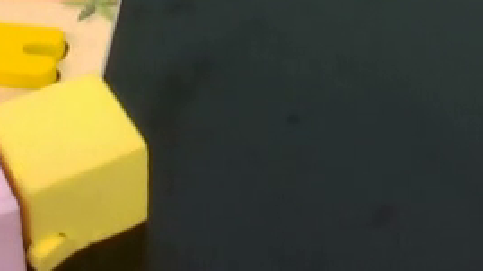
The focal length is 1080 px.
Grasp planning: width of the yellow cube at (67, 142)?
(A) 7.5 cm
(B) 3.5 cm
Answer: B
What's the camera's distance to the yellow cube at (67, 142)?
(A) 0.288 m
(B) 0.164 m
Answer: A
